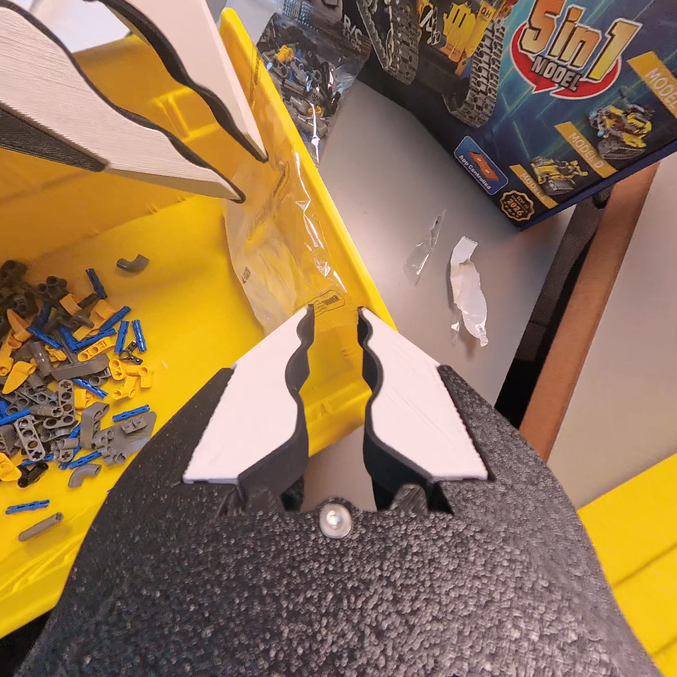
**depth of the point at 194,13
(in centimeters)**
about 10 centimeters

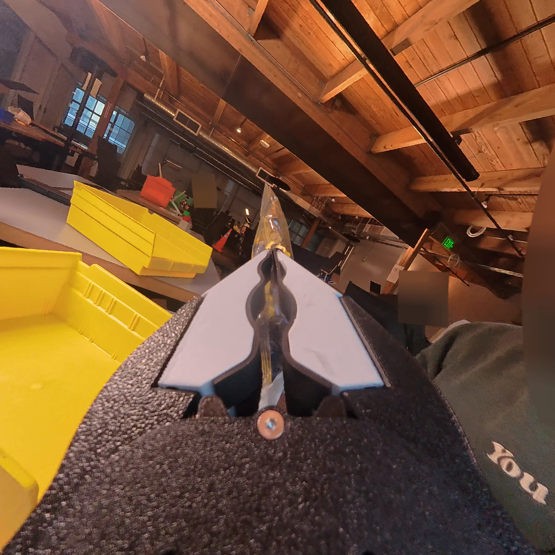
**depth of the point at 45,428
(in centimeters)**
about 22 centimeters

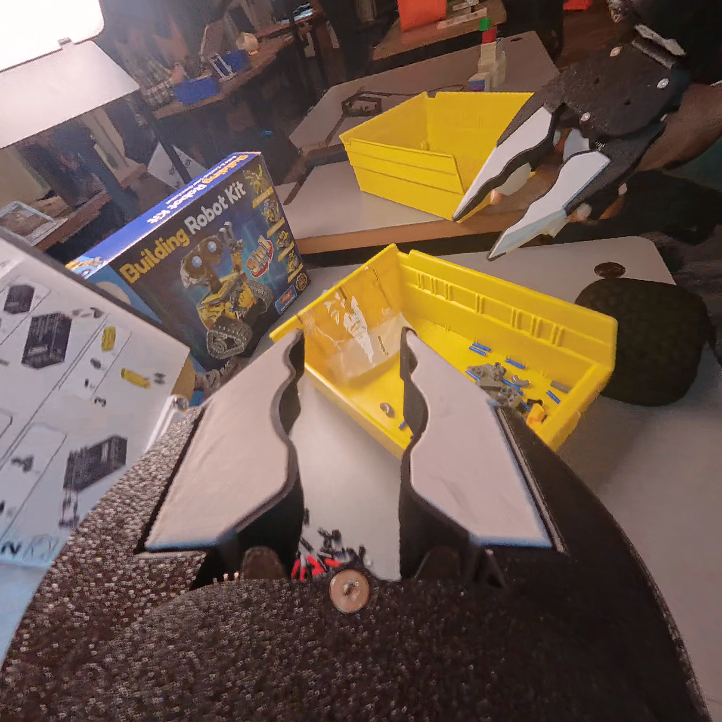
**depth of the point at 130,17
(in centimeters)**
about 287 centimeters

